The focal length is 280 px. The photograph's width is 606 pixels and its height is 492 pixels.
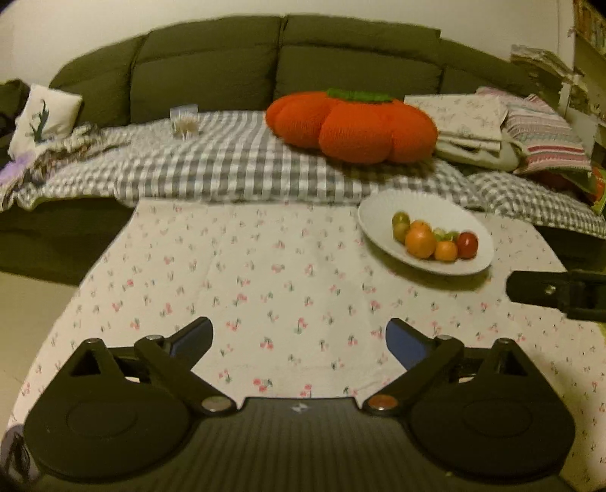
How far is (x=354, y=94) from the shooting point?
523 millimetres

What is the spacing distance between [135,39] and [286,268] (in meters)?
1.220

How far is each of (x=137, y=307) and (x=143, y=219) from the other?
20.4cm

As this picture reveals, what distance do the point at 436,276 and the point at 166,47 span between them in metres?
1.165

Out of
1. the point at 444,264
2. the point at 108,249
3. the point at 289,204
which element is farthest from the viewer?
the point at 289,204

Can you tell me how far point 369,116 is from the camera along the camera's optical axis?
17.54 inches

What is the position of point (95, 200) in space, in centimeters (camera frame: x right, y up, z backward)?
(-43.5, 11.6, -47.9)

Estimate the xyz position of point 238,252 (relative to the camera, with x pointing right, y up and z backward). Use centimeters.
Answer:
(-8.3, 0.3, -38.1)

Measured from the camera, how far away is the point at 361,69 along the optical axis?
0.793 m

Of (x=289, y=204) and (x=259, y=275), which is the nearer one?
(x=259, y=275)

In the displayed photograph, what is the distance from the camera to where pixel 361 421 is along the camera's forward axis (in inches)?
2.11

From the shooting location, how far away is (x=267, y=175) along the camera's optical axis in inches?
18.63

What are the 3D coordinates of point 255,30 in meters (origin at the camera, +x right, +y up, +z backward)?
(-0.158, 0.808, -0.773)

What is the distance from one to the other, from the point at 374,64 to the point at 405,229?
2.428 feet

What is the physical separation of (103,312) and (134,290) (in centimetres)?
5.2

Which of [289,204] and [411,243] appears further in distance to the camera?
[289,204]

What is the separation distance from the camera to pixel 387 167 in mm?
507

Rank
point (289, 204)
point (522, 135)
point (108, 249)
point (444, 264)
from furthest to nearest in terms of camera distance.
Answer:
1. point (522, 135)
2. point (289, 204)
3. point (108, 249)
4. point (444, 264)

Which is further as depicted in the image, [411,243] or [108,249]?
[108,249]

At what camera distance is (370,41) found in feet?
2.463

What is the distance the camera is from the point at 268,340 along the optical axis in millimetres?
275

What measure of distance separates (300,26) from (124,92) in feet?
2.366

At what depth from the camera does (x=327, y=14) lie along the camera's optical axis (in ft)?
2.685
